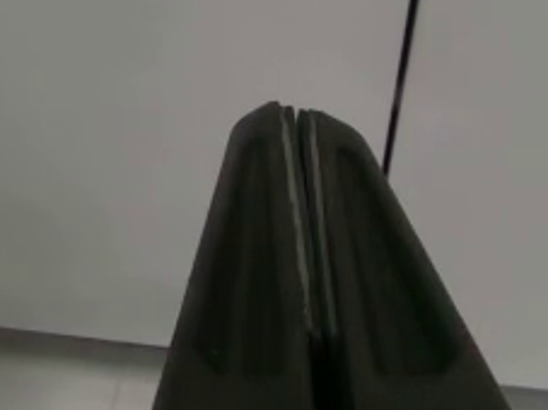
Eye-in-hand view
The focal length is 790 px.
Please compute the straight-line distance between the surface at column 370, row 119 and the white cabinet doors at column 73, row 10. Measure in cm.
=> About 15 cm apart.
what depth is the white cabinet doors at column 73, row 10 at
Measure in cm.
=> I'd estimate 34 cm.
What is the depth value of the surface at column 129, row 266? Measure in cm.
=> It's 54 cm away.
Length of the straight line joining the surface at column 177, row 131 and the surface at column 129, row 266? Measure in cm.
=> Approximately 16 cm.
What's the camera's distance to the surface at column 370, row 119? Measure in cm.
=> Maybe 39 cm.
